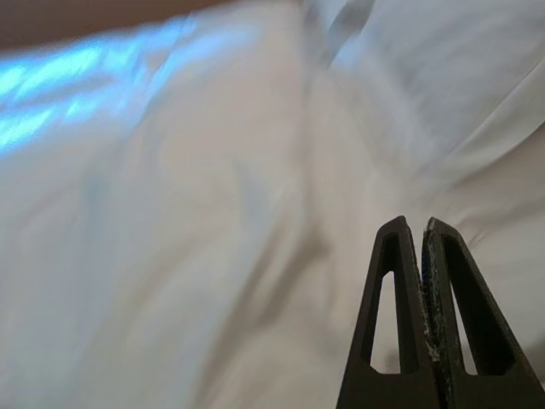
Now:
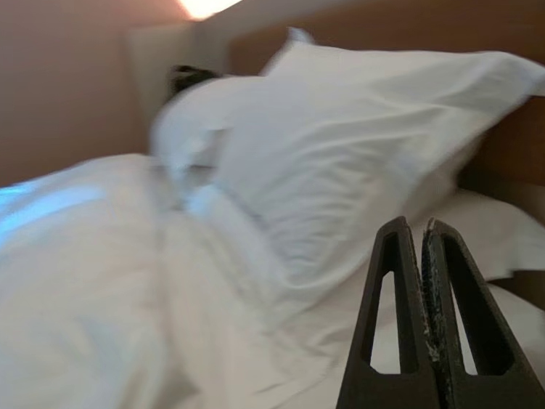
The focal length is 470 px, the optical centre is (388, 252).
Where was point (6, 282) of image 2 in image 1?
[172, 120]
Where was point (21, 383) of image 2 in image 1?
[181, 219]
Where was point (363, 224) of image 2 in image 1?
[524, 101]
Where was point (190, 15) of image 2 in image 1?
out of view
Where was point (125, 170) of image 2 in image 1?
[280, 10]
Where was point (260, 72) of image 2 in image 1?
out of view
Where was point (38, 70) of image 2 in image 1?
out of view
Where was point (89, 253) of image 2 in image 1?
[242, 99]
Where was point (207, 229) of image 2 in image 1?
[353, 84]
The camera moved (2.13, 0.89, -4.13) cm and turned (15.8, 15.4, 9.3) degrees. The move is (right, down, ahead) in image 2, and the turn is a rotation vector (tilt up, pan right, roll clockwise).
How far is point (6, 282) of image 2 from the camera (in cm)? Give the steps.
Same point in image 1: (172, 120)
Lens distortion: too large to triangulate
Estimated depth ≈ 56.6 cm
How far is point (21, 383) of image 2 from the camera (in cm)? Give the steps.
Same point in image 1: (181, 219)
Lens distortion: too large to triangulate
Estimated depth ≈ 42.8 cm
